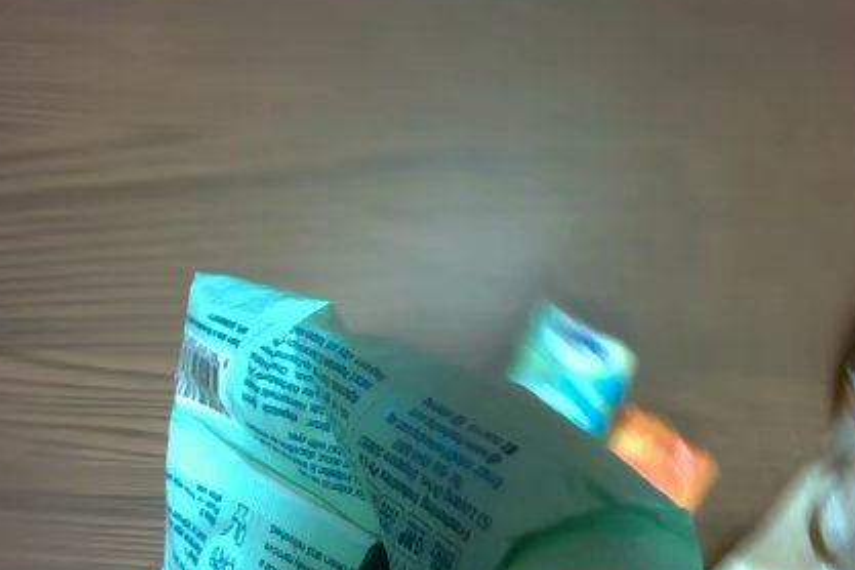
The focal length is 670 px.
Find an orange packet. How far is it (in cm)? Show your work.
Position in the image: (648, 443)
Edges: (615, 420), (706, 490)
Apparent span = √((706 − 615)² + (490 − 420)²) = 115 px
Actual span ≈ 5.5 cm
Depth = focal length × actual span ÷ apparent span = 670 × 5.5 ÷ 115 = 32.0 cm
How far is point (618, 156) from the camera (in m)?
0.342
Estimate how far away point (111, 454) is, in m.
0.337
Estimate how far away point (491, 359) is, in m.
0.340
